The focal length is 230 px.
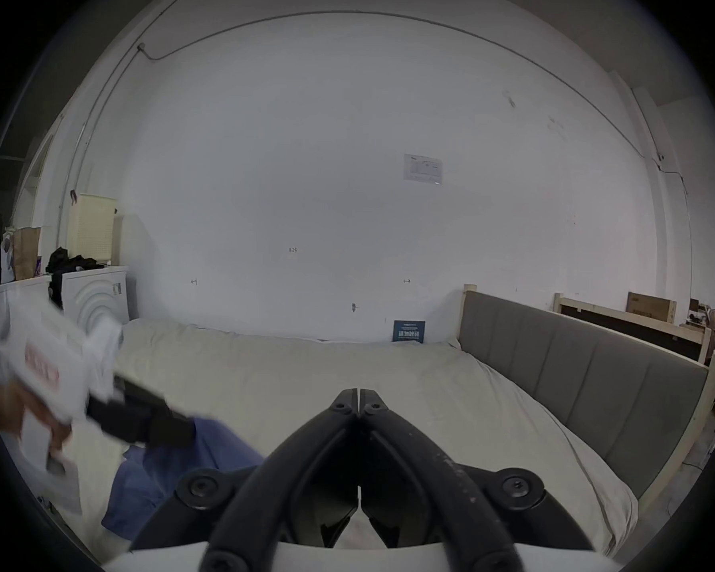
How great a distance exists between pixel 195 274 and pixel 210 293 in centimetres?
15.9

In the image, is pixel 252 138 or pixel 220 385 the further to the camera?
pixel 252 138

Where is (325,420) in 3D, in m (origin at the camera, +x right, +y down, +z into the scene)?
(-0.013, 0.052, 0.077)

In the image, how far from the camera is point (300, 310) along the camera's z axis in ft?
3.832

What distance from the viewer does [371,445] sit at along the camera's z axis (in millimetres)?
72

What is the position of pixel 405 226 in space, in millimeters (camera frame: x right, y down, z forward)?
(248, -313, 1146)

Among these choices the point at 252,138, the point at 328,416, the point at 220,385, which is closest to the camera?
the point at 328,416

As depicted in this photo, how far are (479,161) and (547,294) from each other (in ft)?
3.290

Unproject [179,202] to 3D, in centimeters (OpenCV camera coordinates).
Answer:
(-112.5, -53.9, 108.8)

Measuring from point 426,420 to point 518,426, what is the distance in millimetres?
252

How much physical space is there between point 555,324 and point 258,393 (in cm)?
88.8

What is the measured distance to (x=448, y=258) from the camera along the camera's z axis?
3.830 ft

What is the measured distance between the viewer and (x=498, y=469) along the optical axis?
301 millimetres

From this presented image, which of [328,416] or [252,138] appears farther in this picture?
[252,138]

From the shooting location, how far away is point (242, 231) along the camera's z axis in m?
1.123

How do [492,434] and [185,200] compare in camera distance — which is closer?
[492,434]

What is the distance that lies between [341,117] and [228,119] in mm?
739

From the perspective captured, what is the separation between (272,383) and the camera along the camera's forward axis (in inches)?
25.94

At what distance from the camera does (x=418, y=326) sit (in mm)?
1195

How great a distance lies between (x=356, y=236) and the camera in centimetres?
114.5

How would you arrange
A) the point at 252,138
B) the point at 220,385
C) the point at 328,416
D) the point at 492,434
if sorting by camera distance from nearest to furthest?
the point at 328,416 → the point at 492,434 → the point at 220,385 → the point at 252,138

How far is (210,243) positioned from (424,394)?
1.307 metres

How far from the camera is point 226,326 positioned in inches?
45.76
